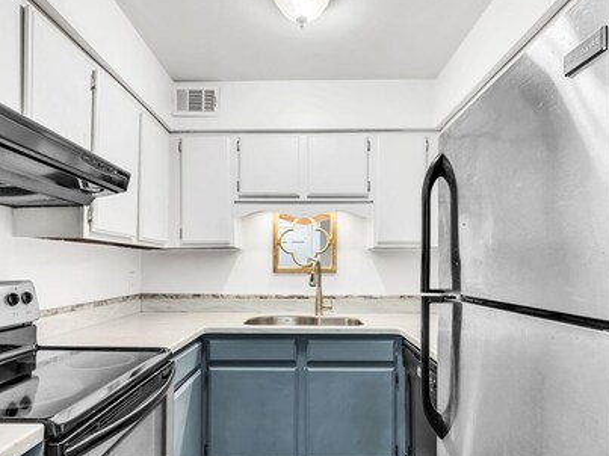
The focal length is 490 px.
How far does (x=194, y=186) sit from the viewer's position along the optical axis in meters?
3.09

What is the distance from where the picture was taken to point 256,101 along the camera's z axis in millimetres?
3106

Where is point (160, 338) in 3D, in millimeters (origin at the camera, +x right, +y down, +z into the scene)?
(-631, 490, 2100)

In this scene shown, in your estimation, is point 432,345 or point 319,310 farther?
point 319,310

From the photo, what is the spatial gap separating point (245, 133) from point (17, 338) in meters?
1.83

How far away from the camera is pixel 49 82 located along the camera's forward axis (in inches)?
67.2

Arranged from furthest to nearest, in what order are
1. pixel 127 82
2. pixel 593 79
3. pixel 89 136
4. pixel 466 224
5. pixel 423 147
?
1. pixel 423 147
2. pixel 127 82
3. pixel 89 136
4. pixel 466 224
5. pixel 593 79

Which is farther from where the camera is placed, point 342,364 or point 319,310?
point 319,310

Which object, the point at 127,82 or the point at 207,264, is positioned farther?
the point at 207,264

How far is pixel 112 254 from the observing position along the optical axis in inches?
111

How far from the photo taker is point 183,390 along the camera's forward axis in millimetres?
2208

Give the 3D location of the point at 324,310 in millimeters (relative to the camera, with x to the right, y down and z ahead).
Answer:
(130, 553, 3206)

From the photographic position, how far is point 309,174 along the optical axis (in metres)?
3.07

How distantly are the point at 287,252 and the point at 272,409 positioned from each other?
3.61 ft

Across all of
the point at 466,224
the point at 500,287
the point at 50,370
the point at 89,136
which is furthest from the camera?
the point at 89,136

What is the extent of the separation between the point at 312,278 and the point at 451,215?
207 cm

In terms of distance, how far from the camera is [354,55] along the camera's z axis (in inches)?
109

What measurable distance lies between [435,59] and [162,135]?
1654 millimetres

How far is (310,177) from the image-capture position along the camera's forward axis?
10.1ft

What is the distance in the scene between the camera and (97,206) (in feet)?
6.69

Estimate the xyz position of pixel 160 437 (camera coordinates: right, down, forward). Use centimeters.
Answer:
(-51, 74, 167)

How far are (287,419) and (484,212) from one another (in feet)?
6.31

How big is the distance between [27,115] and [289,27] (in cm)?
135
